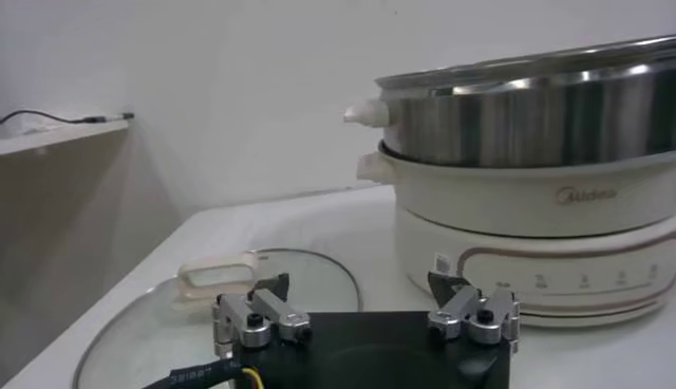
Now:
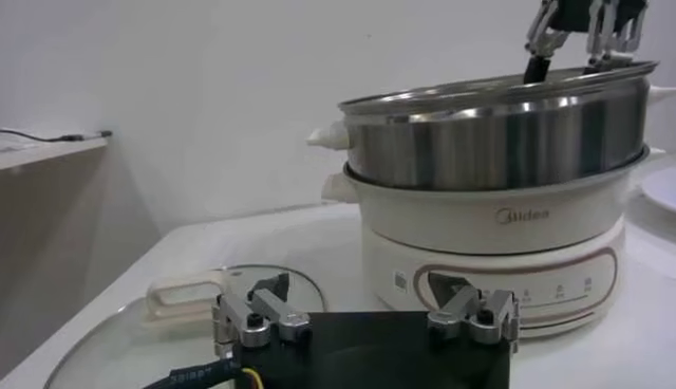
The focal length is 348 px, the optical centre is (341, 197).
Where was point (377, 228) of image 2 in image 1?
[417, 210]
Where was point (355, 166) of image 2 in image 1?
[393, 143]
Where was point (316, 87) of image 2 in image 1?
[341, 67]
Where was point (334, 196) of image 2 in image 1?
[369, 176]
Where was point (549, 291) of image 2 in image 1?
[611, 277]
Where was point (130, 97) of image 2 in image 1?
[151, 78]
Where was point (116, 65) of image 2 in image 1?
[138, 44]
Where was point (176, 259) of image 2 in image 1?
[200, 242]
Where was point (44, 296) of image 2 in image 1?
[69, 278]
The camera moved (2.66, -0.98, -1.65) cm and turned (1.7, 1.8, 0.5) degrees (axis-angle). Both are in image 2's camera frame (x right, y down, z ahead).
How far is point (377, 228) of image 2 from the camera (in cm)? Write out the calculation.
Match in image 1: (417, 210)
Lens distortion: small
Corrected for the turn = (417, 210) rotated by (-1.7, -1.8, -0.5) degrees = (406, 220)
Shift in x = 406 - 377 = 29 px
Pixels from centre = 406 - 341 = 65 px
Depth = (focal length * move right - pixels from centre * move ahead) / shift = (348 * 2.66 - 65 * (-1.65)) / 29 = (925.68 - (-107.25)) / 29 = 1032.93 / 29 = 35.6 cm
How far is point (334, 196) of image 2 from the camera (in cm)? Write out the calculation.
Match in image 1: (369, 176)
Lens distortion: small
Corrected for the turn = (369, 176) rotated by (-1.7, -1.8, -0.5) degrees = (358, 186)
Shift in x = 358 - 334 = 24 px
Pixels from centre = 358 - 341 = 17 px
Depth = (focal length * move right - pixels from centre * move ahead) / shift = (348 * 2.66 - 17 * (-1.65)) / 24 = (925.68 - (-28.05)) / 24 = 953.73 / 24 = 39.7 cm
